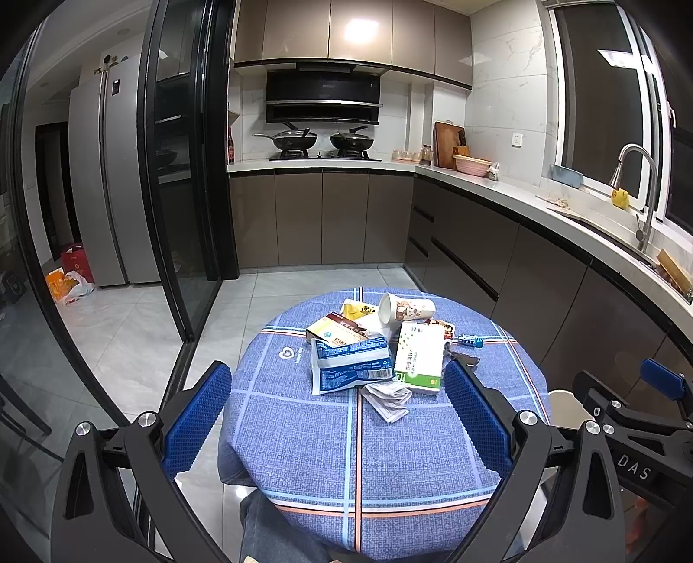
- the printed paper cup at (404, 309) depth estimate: 43.0 cm
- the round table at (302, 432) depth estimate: 30.8 cm
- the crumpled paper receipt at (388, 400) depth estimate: 34.8 cm
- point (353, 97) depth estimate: 165.0 cm
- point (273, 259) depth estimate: 182.1 cm
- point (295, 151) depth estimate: 167.9 cm
